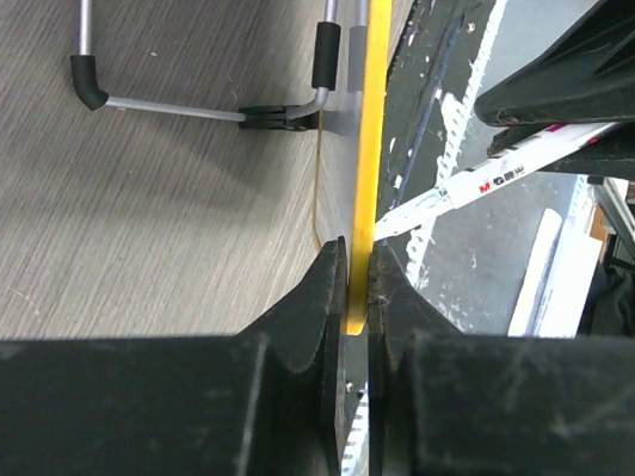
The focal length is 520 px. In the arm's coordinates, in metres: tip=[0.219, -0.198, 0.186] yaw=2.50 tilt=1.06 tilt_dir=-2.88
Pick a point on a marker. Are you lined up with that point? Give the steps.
Marker: at (554, 142)
Where the gripper would land, going straight down: (107, 202)
Error right in the image ≈ 0.050 m
Error up in the image ≈ 0.032 m
Image right, in the arm's axes = (cos(yaw), sin(yaw)) = (cos(2.50), sin(2.50)) = (-0.801, 0.598)
Image up, in the arm's axes = (-sin(yaw), cos(yaw)) = (-0.598, -0.801)
Move = error right × image right + error up × image up = 0.050 × (-0.801, 0.598) + 0.032 × (-0.598, -0.801) = (-0.059, 0.004) m
Target = tip + move = (0.219, -0.198) + (-0.059, 0.004) = (0.160, -0.194) m
Length of the move = √((-0.059)² + 0.004²) = 0.059 m
Lined up (within 0.02 m)? 0.059 ≥ 0.02, so no
